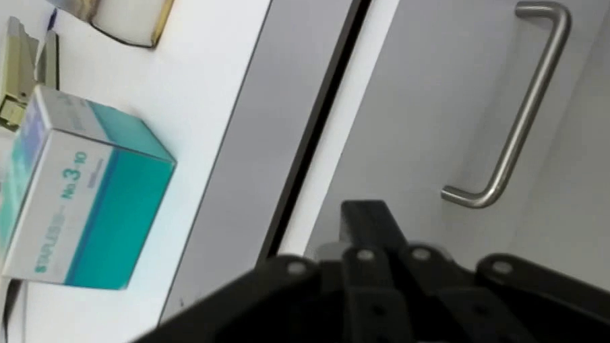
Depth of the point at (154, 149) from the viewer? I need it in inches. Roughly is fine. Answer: ~10 in
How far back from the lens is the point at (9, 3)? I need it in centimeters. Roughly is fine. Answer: ~65 cm
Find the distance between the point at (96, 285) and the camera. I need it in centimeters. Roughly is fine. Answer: ~24 cm
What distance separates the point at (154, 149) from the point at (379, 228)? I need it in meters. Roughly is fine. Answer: ~0.14 m
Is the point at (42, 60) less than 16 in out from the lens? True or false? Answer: false
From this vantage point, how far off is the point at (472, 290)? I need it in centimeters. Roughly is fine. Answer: ~11 cm
